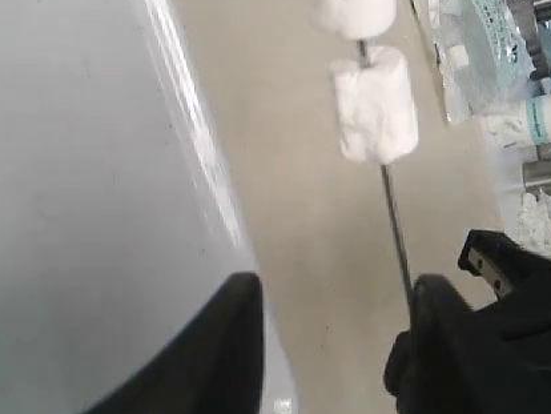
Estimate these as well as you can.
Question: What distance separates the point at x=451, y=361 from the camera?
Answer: ~96 millimetres

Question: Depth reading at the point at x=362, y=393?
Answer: ~419 millimetres

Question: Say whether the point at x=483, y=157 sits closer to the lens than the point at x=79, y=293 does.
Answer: No

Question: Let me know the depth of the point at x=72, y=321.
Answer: ~239 millimetres

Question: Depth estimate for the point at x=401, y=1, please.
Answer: ~624 millimetres

